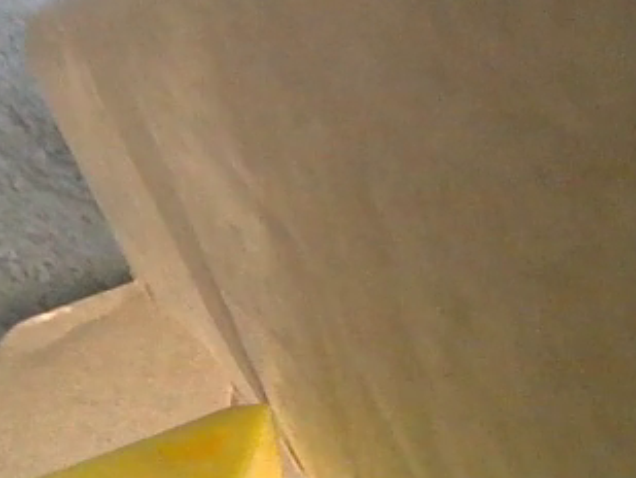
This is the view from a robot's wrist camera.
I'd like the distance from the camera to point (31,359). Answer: 16.0 cm.
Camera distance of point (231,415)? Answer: 9.0 cm.
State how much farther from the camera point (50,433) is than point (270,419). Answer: 6.8 cm.
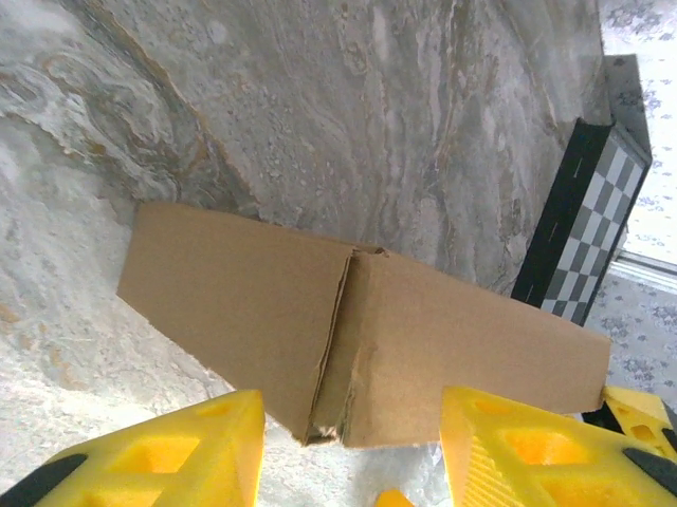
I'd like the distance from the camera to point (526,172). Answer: 45.4 cm.
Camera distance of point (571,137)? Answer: 49.3 cm.
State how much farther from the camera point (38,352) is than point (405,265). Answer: 9.9 cm.
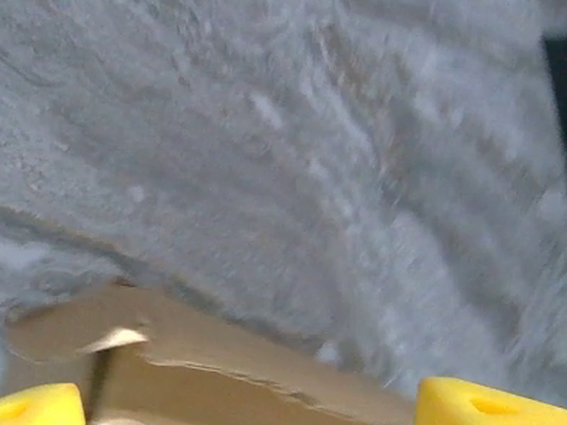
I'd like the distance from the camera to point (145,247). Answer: 35.1 cm.
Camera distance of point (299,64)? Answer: 42.4 cm.
